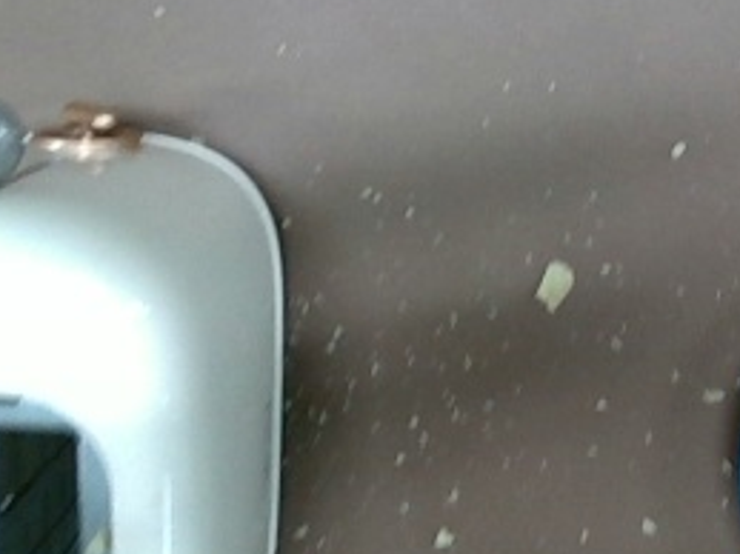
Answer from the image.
Find the distance between the spot at column 401, row 498 and the spot at column 244, row 64. (Unit: cm) Just the number.
19.7
Give the depth of the spot at column 401, row 498 relative to the camera. (Unit: cm) Just the number.
48.7
depth of the spot at column 244, row 64
(Unit: cm) Just the number.
44.7
Tell me the distance from the viewpoint to the spot at column 584, row 552. (Unit: cm) Just the number.
48.8
Distance from the spot at column 207, row 4 to the spot at column 361, row 429? (Unit: cm) Just the number.
18.9
